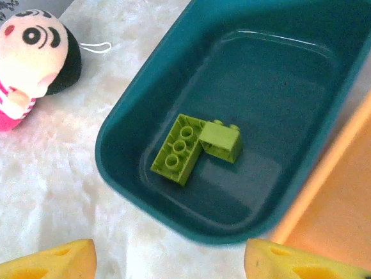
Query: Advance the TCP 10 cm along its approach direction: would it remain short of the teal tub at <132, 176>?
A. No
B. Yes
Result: B
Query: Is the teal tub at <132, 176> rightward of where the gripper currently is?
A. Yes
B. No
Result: B
